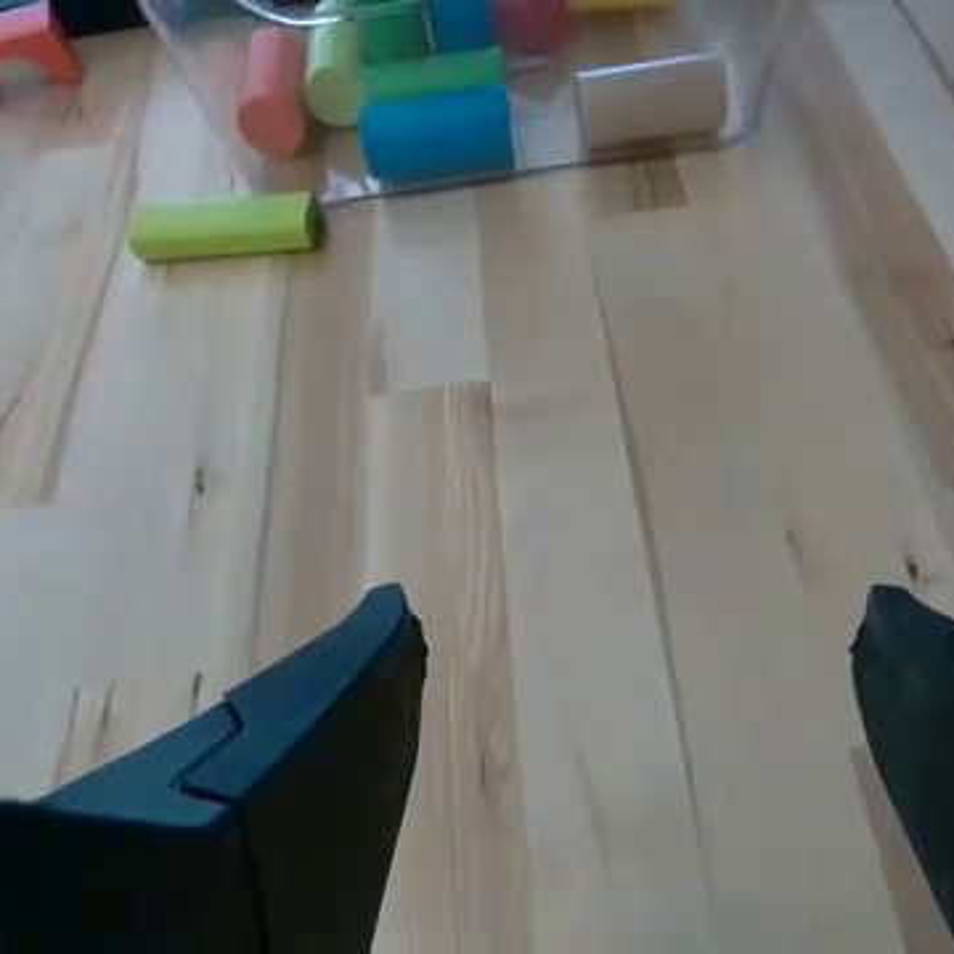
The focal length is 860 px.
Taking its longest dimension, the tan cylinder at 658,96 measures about 6.6 centimetres.
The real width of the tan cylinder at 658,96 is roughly 3.0 centimetres.
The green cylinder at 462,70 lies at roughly 36.6 centimetres from the camera.
